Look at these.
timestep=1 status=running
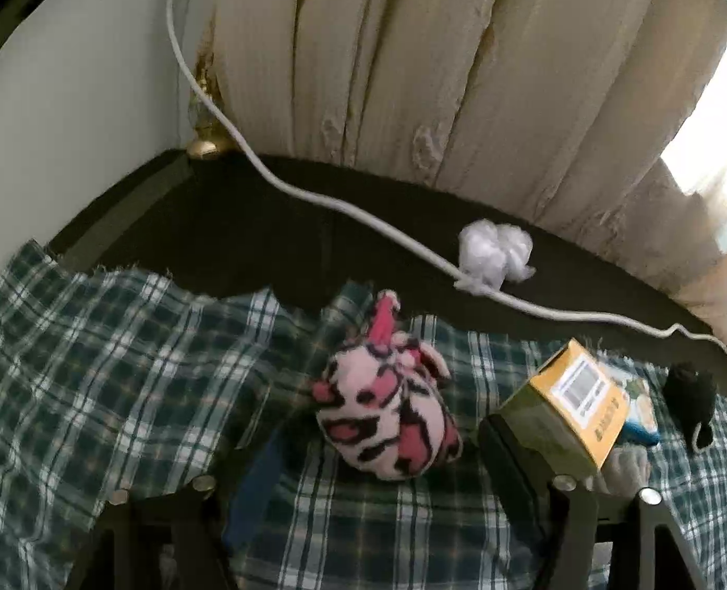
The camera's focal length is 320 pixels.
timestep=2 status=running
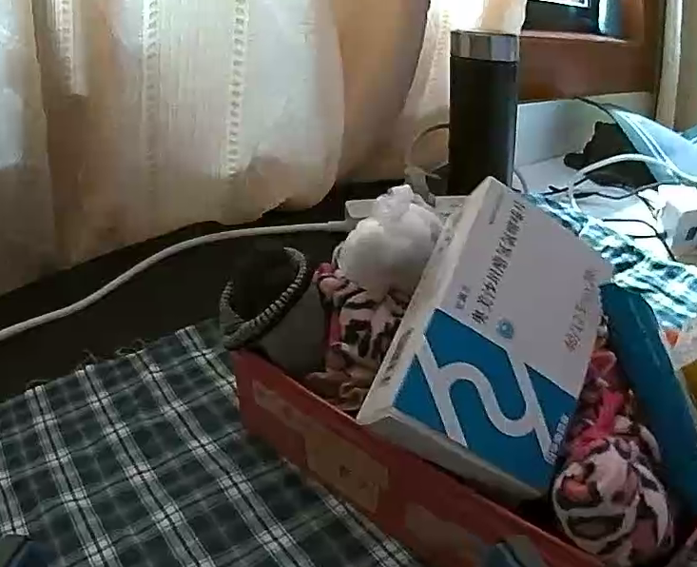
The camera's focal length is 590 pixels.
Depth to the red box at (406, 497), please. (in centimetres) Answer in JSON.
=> {"answer_cm": 23.5}
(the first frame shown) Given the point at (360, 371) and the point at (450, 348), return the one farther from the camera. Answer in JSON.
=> {"answer": "point at (450, 348)"}
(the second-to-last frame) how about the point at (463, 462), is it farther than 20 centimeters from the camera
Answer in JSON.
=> {"answer": false}
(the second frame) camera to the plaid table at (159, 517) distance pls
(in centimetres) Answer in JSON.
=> {"answer_cm": 25.9}
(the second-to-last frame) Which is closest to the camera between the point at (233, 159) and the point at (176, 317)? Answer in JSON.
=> {"answer": "point at (176, 317)"}
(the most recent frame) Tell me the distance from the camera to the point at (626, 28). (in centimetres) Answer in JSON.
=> {"answer_cm": 110.9}
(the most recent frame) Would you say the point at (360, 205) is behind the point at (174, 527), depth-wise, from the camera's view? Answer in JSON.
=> {"answer": true}
